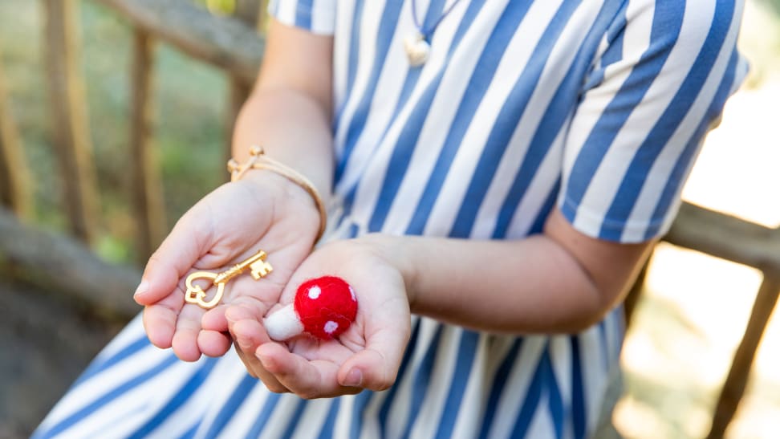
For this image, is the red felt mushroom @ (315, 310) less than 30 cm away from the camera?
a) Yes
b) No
b)
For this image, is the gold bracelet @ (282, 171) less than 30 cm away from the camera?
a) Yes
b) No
b)
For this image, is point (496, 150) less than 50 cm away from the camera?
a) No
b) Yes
a)
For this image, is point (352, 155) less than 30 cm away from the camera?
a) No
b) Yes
a)
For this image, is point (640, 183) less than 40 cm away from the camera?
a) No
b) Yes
a)
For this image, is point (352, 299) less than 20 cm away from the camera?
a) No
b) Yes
a)
